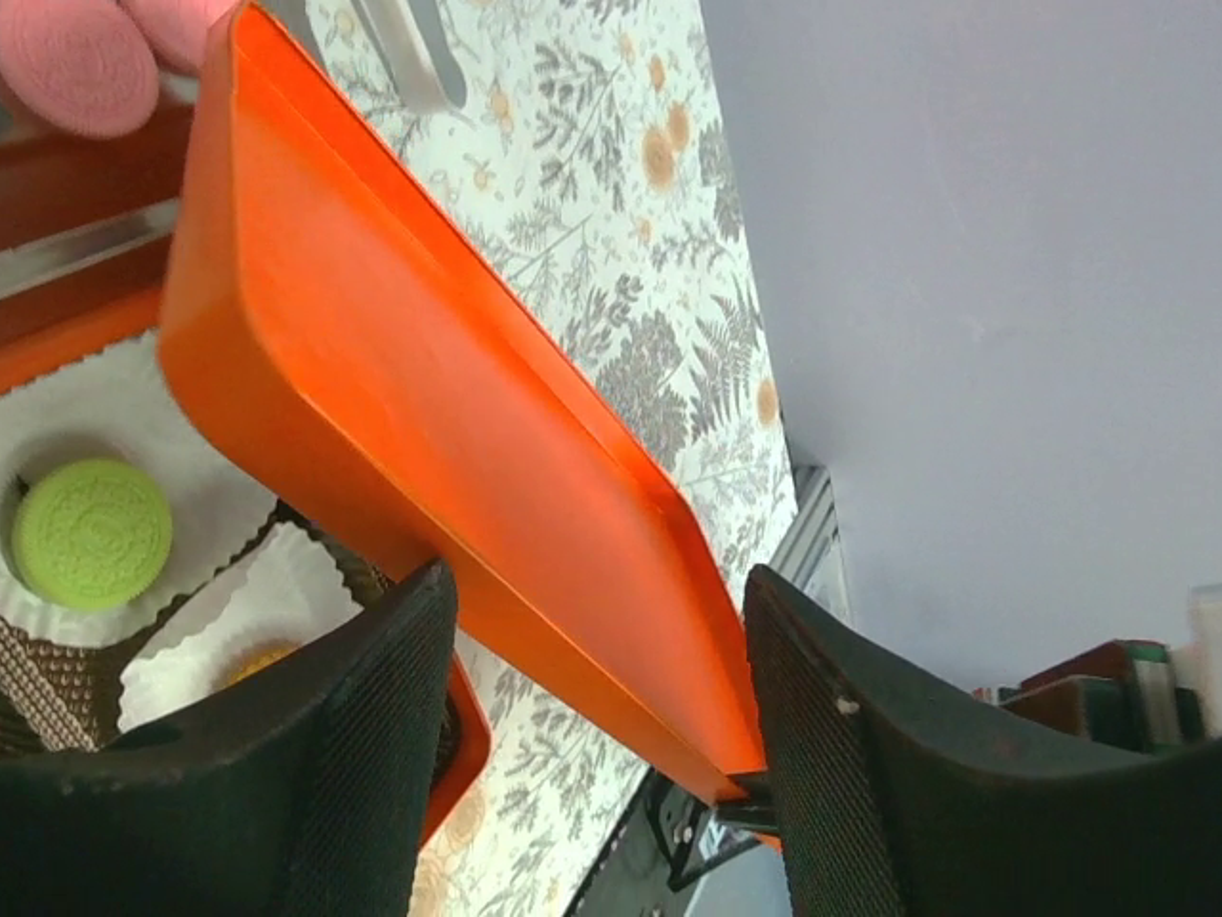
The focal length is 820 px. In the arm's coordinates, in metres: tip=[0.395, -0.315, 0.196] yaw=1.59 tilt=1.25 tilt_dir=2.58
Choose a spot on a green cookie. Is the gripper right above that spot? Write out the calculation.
Green cookie: pixel (90, 533)
Where the gripper would land: (109, 543)
Gap right in the image ≈ -0.006 m
Gap up in the image ≈ 0.003 m
Image right, in the arm's axes = (cos(yaw), sin(yaw)) = (cos(1.59), sin(1.59)) = (-0.019, 1.000)
Image up, in the arm's axes = (-sin(yaw), cos(yaw)) = (-1.000, -0.019)
Move = gap right · image right + gap up · image up = -0.006 · (-0.019, 1.000) + 0.003 · (-1.000, -0.019) = (-0.003, -0.006) m
Target = tip + move = (0.395, -0.315) + (-0.003, -0.006) = (0.392, -0.321) m
Length of the move = √((-0.003)² + (-0.006)²) = 0.007 m
Lined up (within 0.02 m)? 0.007 < 0.02, so yes
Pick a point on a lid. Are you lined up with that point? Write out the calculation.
Lid: pixel (430, 421)
Where the gripper would land: (109, 543)
Gap right in the image ≈ 0.026 m
Gap up in the image ≈ 0.033 m
Image right, in the arm's axes = (cos(yaw), sin(yaw)) = (cos(1.59), sin(1.59)) = (-0.019, 1.000)
Image up, in the arm's axes = (-sin(yaw), cos(yaw)) = (-1.000, -0.019)
Move = gap right · image right + gap up · image up = 0.026 · (-0.019, 1.000) + 0.033 · (-1.000, -0.019) = (-0.033, 0.025) m
Target = tip + move = (0.395, -0.315) + (-0.033, 0.025) = (0.362, -0.290) m
Length of the move = √((-0.033)² + 0.025²) = 0.041 m
Lined up (within 0.02 m)? 0.041 ≥ 0.02, so no
